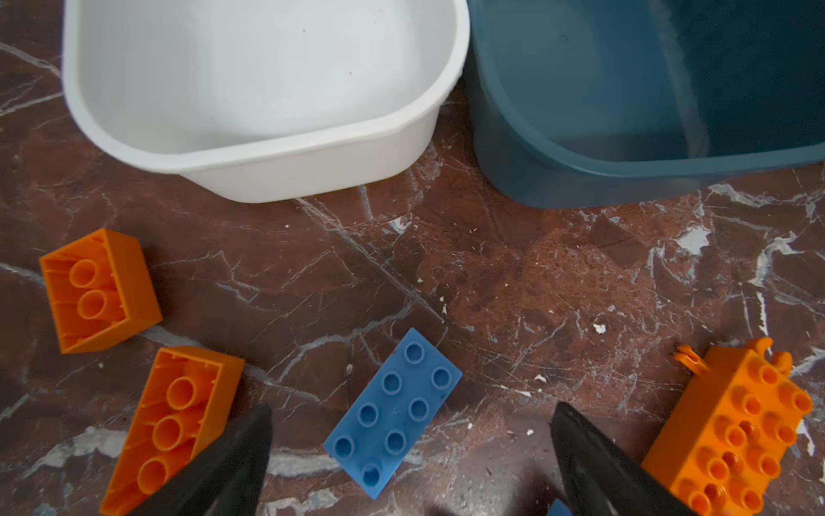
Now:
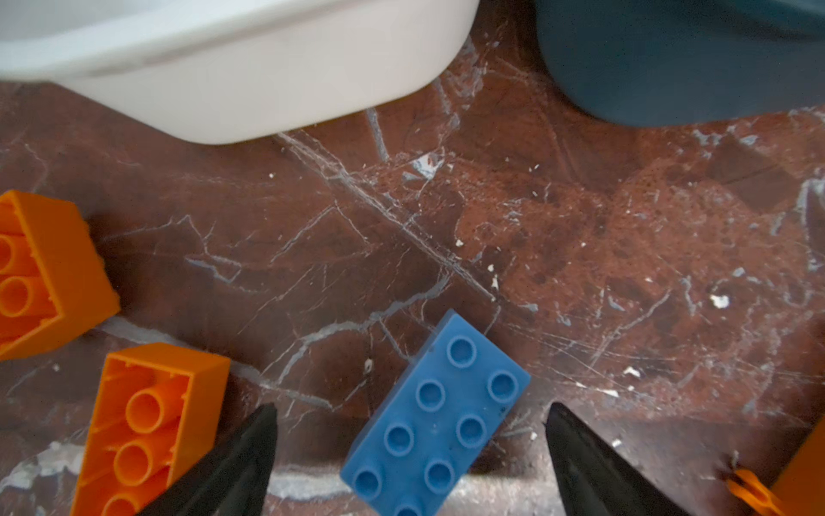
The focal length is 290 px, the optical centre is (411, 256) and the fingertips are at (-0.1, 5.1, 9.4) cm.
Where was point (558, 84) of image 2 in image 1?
[488, 178]
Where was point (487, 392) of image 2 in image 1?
[430, 382]
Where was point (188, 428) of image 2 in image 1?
[212, 409]
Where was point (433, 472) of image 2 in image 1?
[391, 439]
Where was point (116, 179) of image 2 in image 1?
[169, 222]
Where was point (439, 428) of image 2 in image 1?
[397, 411]
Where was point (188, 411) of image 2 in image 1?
[214, 394]
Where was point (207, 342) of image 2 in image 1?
[226, 347]
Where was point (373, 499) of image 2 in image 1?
[347, 459]
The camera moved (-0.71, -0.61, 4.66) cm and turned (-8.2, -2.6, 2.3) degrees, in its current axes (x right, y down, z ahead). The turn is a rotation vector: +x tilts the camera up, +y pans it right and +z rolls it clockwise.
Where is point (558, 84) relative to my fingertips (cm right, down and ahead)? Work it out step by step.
Same point in image 1: (488, 178)
Lens distortion: small
With the camera's turn undone = (488, 178) rotated by (8.2, 2.6, -2.3) degrees = (502, 126)
Disparity in x = 502 - 558 = -56 px
Pixels from centre = 502 - 411 = 91 px
Depth = (focal length · move right - pixels from centre · move ahead) / disparity = (290 · (-0.71) - 91 · 4.66) / (-56) = (-205.9 - 424.06) / (-56) = -629.96 / (-56) = 11.2 cm
Right of the camera ≈ 5.7 cm
Down from the camera ≈ -6.2 cm
From the fingertips = (right, down, depth) - fingertips = (5.7, -6.2, 11.2) - (-0.1, 5.1, 9.4) = (5.8, -11.3, 1.8) cm
Between the fingers? no
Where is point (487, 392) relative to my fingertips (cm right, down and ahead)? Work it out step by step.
Same point in image 1: (430, 382)
Lens distortion: small
With the camera's turn undone = (430, 382) rotated by (8.2, 2.6, -2.3) degrees = (446, 335)
Disparity in y = 335 - 392 = -57 px
Pixels from centre = 335 - 256 = 79 px
Depth = (focal length · move down - pixels from centre · move ahead) / disparity = (290 · (-0.61) - 79 · 4.66) / (-57) = (-176.9 - 368.14) / (-57) = -545.04 / (-57) = 9.6 cm
Right of the camera ≈ 2.5 cm
Down from the camera ≈ 4.2 cm
From the fingertips = (right, down, depth) - fingertips = (2.5, 4.2, 9.6) - (-0.1, 5.1, 9.4) = (2.6, -0.9, 0.2) cm
Between the fingers? maybe
